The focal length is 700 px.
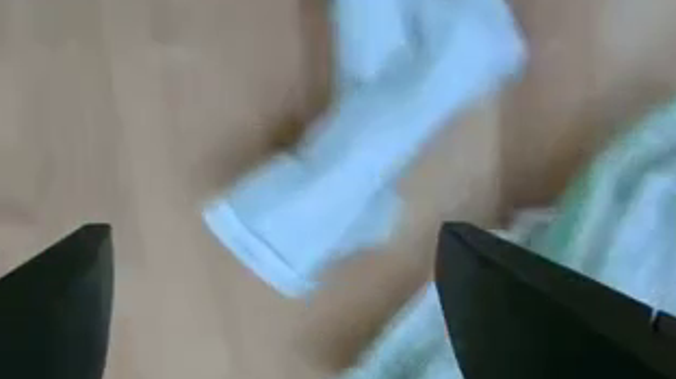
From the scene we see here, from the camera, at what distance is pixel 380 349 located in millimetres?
204

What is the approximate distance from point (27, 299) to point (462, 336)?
0.195ft

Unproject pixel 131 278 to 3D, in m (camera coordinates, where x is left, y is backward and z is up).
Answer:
(0.054, -0.178, -0.023)

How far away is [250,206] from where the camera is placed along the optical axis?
0.527 ft

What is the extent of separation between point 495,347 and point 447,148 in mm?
91

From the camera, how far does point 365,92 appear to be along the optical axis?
0.529 feet

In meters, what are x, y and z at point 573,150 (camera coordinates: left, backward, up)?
(-0.058, -0.190, 0.010)

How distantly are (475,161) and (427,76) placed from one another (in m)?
0.033

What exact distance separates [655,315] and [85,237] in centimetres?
7.0

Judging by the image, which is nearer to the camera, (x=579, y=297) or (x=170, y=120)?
(x=579, y=297)

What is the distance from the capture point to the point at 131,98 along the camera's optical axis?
0.156 m

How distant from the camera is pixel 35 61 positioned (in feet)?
0.480

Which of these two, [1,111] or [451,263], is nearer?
[451,263]

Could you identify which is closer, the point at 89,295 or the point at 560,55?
the point at 89,295

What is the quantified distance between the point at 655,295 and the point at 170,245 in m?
0.132

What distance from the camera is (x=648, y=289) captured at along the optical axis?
0.687 feet

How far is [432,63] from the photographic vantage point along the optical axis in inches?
6.37

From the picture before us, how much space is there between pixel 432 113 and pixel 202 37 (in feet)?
0.176

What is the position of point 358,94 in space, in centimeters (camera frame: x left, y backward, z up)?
(-0.4, -16.1, 2.2)

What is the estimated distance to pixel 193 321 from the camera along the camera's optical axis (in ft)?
0.620

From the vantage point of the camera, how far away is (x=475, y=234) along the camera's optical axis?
106mm
